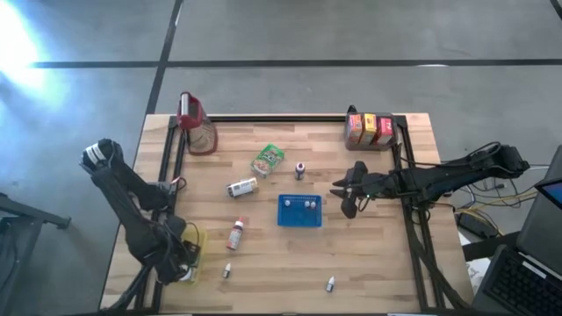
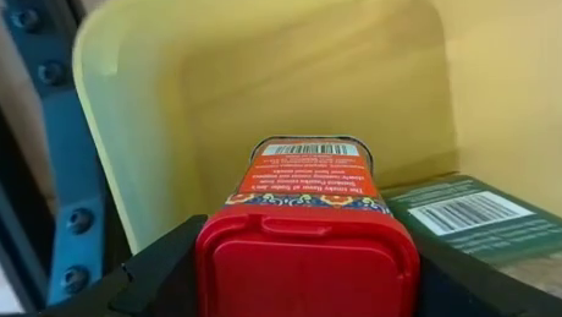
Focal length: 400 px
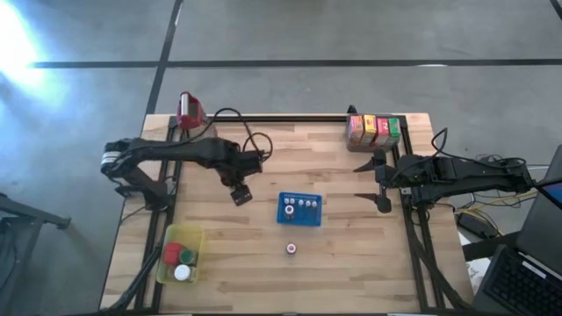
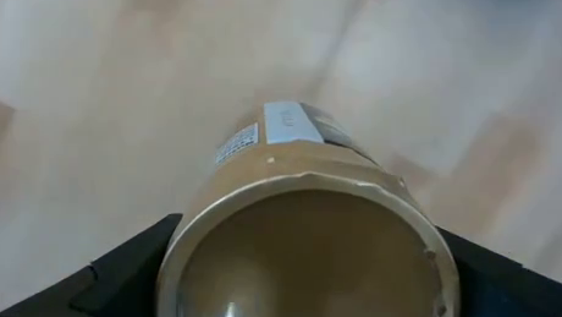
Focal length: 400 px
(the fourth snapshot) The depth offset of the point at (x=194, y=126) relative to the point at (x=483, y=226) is -3.4 centimetres.
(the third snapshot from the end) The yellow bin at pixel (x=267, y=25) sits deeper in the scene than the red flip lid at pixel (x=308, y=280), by 8.3 centimetres.
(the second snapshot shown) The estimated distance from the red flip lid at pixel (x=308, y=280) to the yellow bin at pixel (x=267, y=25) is 11.5 centimetres.
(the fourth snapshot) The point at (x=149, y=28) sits 20.4 centimetres from the camera.
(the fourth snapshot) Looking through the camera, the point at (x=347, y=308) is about 7.8 centimetres away.
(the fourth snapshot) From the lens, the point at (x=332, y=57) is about 21.7 centimetres away.
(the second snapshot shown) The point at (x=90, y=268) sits 12.0 centimetres from the camera.
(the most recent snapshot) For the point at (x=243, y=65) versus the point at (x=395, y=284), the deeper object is the point at (x=243, y=65).
